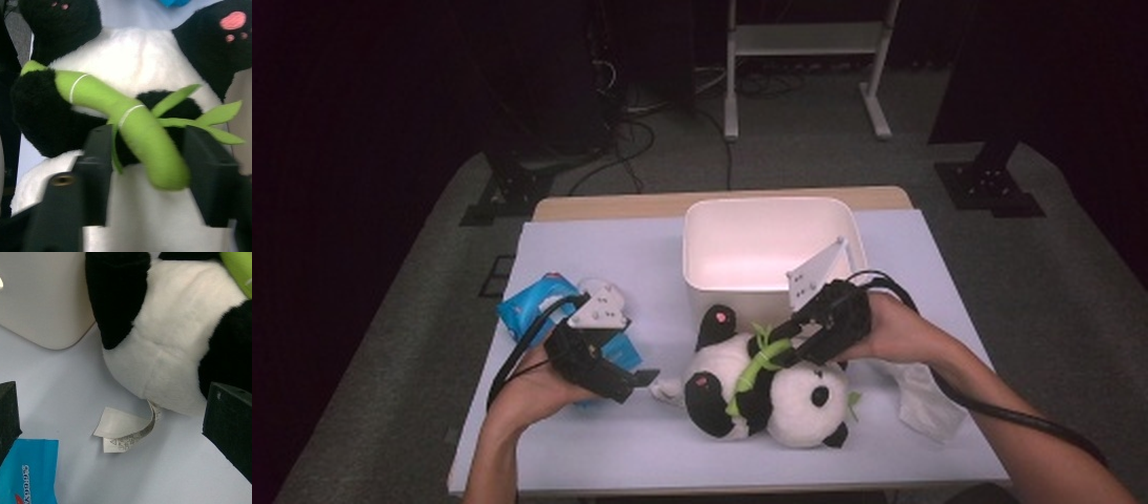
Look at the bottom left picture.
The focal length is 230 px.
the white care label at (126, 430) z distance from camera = 21.9 cm
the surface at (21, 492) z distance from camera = 14.4 cm
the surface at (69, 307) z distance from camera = 18.7 cm
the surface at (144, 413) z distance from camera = 22.9 cm
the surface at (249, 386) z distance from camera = 12.4 cm
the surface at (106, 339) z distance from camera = 18.5 cm
